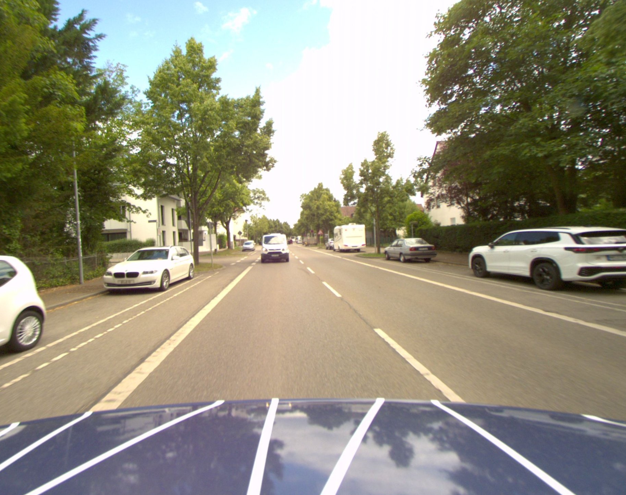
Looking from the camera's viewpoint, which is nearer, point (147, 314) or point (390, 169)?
point (147, 314)

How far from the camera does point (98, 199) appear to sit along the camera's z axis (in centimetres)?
1450

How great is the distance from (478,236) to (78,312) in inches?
754

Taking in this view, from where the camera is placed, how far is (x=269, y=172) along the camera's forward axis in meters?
18.8

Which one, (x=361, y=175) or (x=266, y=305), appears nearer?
(x=266, y=305)

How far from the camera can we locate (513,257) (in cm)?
1009

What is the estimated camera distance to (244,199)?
31427 mm

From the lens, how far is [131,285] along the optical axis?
8.70 m

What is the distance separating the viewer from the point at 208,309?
7.48 meters

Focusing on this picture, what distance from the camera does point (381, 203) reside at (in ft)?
85.7

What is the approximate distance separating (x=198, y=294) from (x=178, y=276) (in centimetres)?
184

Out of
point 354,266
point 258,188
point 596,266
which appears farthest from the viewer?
point 258,188

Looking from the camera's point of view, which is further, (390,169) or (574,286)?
(390,169)

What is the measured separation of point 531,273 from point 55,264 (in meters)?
15.0

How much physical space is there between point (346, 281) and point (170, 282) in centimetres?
653

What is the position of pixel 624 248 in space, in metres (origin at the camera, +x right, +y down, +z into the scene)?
(7.12, 0.02, 8.17)

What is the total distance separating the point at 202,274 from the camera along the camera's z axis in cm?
1478

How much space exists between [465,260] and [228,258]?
1957 centimetres

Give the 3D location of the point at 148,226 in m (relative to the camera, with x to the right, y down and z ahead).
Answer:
(-17.65, -2.22, 31.12)

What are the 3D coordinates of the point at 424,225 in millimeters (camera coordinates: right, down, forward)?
(9985, -2010, 30145)

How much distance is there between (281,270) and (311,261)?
6.30 metres

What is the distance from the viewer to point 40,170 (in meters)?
7.96

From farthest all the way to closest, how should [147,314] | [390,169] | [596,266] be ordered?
[390,169]
[596,266]
[147,314]
